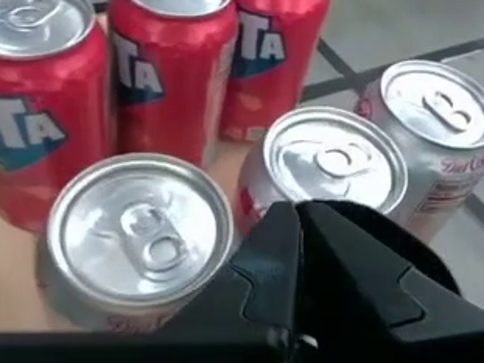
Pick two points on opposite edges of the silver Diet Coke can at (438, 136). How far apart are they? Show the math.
Physical size ≈ 6.6 cm
Edges: (405, 61), (465, 196)
Size in pixels = √((465 - 405)² + (196 - 61)²) = 148 px
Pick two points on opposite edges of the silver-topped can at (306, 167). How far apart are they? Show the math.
Physical size ≈ 6.2 cm
Edges: (239, 174), (404, 159)
Size in pixels = √((404 - 239)² + (174 - 159)²) = 166 px
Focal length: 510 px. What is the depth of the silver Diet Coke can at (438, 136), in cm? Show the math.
Distance = focal length · physical size / size in pixels = 510 · 6.6 / 148 = 22.7 cm
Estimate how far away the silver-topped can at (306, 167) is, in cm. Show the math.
Distance = focal length · physical size / size in pixels = 510 · 6.2 / 166 = 19.0 cm
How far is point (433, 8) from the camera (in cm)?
252.8
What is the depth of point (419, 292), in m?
0.067
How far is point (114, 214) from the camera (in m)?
0.152
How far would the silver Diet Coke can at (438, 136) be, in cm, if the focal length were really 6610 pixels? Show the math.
Distance = focal length · physical size / size in pixels = 6610 · 6.6 / 148 = 294.8 cm
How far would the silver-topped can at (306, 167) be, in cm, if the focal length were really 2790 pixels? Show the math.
Distance = focal length · physical size / size in pixels = 2790 · 6.2 / 166 = 104.2 cm
